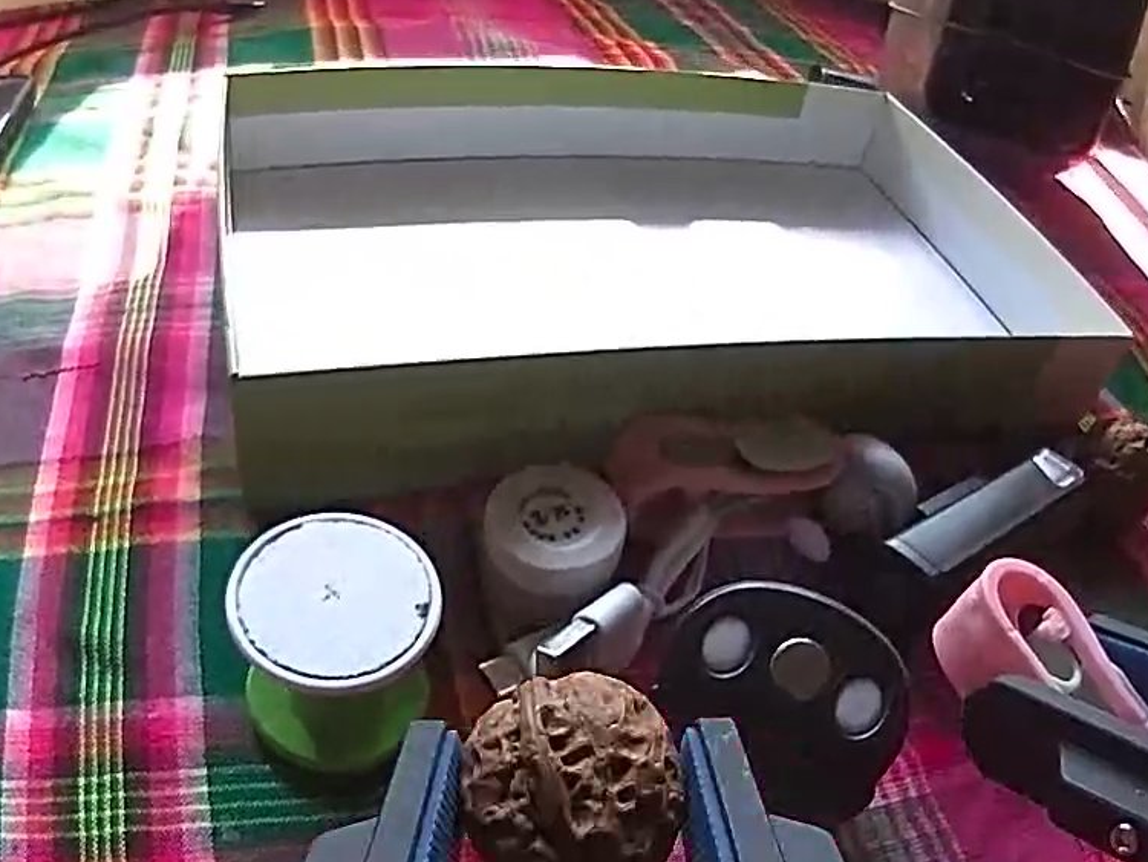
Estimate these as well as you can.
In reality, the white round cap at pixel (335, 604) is 3.4cm wide.
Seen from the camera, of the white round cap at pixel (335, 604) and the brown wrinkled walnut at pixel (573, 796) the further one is the white round cap.
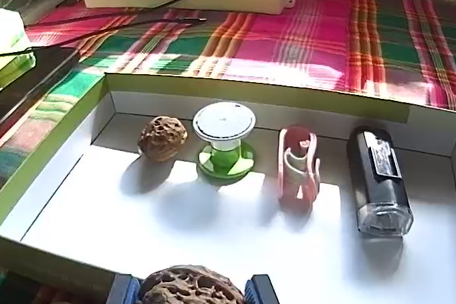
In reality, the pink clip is 2.2cm wide.
